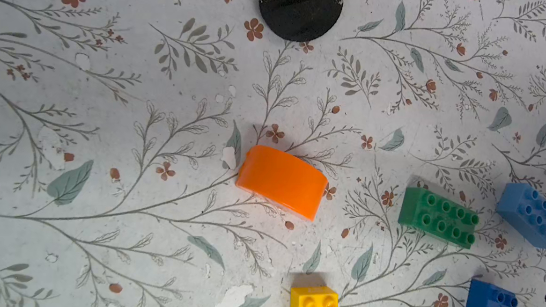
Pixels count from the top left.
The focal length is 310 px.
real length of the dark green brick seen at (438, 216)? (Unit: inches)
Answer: Approximately 2.8 in
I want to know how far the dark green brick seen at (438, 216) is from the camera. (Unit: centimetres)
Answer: Approximately 26.4 cm
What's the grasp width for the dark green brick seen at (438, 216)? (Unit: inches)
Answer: Approximately 1.3 in
